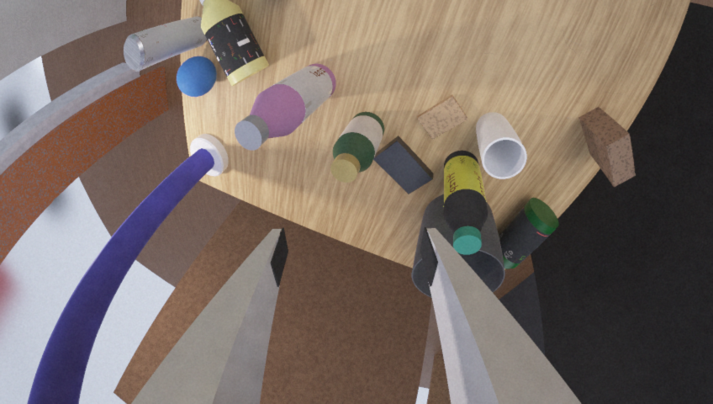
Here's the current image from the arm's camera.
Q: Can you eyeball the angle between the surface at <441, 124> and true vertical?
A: 90°
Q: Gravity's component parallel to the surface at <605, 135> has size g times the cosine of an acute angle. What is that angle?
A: 0°
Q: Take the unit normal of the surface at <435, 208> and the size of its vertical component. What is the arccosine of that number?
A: 85°
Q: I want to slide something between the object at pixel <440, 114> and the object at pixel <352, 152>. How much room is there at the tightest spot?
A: 4.9 centimeters
